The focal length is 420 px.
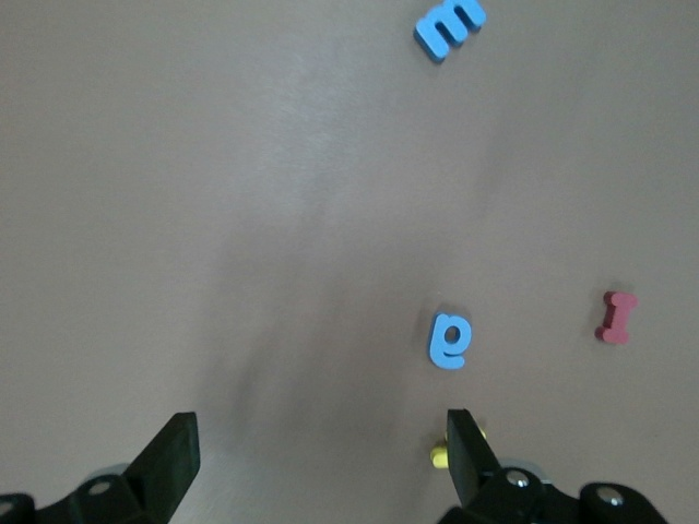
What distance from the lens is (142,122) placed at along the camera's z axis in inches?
9.16

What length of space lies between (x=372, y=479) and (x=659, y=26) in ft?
1.072

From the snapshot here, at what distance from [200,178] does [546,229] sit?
208mm

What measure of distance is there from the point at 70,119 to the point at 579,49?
294mm

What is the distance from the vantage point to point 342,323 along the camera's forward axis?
25.4 centimetres

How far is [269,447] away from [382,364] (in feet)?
0.285

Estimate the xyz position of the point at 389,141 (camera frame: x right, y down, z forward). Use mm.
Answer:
(22, -71, 245)

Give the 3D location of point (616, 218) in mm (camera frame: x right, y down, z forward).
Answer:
(165, -28, 261)

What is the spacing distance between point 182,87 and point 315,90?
0.239 feet

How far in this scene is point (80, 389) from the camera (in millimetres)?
246

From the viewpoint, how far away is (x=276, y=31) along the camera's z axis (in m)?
0.233

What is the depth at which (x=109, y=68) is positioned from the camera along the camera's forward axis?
0.228 meters

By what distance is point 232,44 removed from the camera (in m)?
0.232

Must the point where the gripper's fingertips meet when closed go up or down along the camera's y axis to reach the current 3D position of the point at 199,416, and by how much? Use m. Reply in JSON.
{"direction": "down", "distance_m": 0.032}

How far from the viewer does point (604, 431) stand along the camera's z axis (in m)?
0.277

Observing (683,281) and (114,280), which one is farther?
(683,281)

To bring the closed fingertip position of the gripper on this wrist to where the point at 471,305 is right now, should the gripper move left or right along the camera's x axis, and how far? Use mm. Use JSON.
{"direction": "right", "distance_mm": 84}

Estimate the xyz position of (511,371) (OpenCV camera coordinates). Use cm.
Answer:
(10.1, 6.9, 26.7)

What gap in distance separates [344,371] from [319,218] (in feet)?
0.308

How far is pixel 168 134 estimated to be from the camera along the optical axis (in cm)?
23.5

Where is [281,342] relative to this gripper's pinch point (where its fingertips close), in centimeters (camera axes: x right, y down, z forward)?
(-3.1, -1.3, 8.9)

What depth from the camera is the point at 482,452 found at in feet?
0.385

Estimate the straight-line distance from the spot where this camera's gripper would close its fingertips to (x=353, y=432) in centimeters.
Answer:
10.9

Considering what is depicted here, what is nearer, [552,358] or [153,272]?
[153,272]
